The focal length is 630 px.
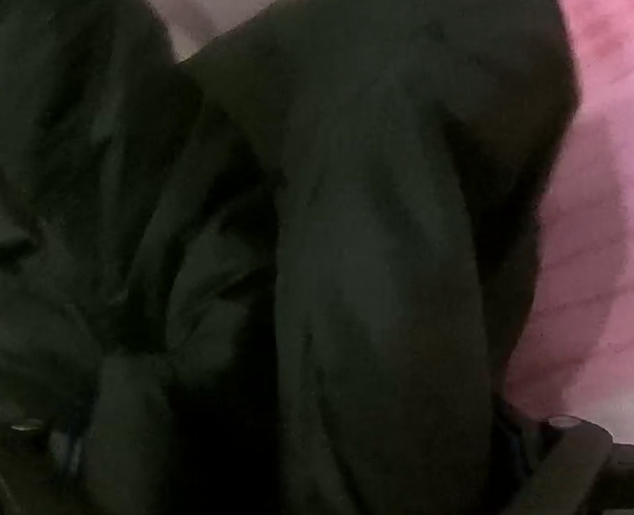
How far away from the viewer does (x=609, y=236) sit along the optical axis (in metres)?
0.16

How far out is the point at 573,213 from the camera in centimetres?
17.7

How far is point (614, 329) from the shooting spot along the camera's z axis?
0.466 ft

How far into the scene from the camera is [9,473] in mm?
74

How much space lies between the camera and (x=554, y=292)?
6.46 inches

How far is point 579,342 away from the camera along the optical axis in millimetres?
148

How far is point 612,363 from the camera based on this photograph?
0.14 m
